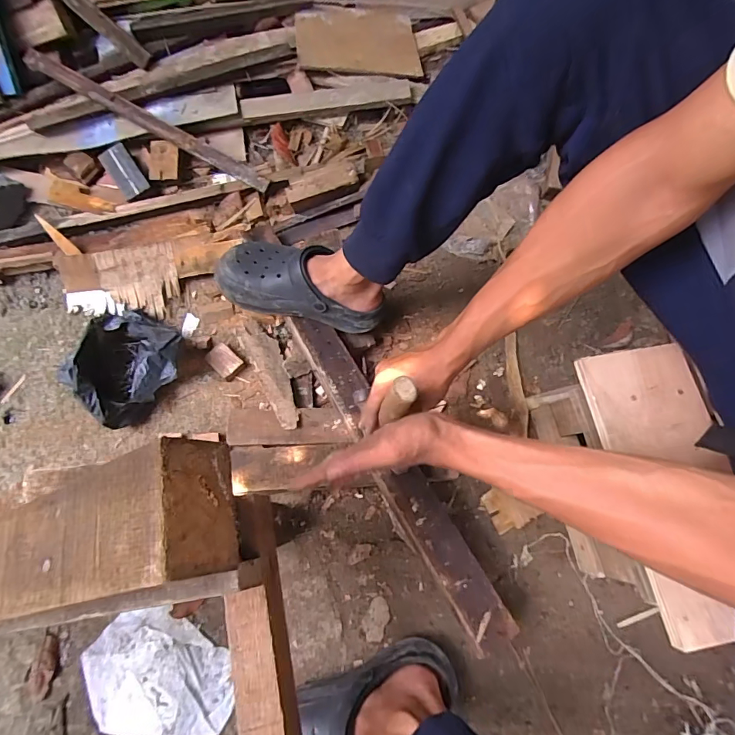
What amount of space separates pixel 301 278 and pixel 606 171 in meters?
0.43

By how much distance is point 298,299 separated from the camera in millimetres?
660

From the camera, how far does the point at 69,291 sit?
766mm

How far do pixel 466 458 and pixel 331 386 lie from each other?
31.2 cm

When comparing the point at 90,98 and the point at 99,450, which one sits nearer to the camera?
the point at 99,450

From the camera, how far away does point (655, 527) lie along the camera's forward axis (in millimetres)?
308

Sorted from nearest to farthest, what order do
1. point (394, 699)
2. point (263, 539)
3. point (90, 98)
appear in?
point (263, 539)
point (394, 699)
point (90, 98)

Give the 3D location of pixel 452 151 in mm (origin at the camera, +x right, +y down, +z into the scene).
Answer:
(81, -207, 411)

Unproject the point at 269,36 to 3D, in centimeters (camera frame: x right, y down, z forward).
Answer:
(-20.7, -69.7, 87.9)

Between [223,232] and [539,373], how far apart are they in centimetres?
60.4

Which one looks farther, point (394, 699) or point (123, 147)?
point (123, 147)

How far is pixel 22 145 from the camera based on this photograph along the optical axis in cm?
80.9

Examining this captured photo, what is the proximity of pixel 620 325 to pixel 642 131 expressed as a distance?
52.8 cm

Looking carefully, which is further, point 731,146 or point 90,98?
point 90,98

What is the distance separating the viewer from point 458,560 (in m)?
0.57

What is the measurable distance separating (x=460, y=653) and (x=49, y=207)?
1061 millimetres

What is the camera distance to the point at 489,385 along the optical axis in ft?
2.44

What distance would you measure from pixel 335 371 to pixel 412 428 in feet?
0.96

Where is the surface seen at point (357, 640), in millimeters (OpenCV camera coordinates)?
(-16, 377, 624)

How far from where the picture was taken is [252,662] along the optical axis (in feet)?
1.26

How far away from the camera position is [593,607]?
668 mm

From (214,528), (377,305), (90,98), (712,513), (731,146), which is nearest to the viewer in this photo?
(214,528)

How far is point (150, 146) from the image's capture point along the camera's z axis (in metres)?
0.81
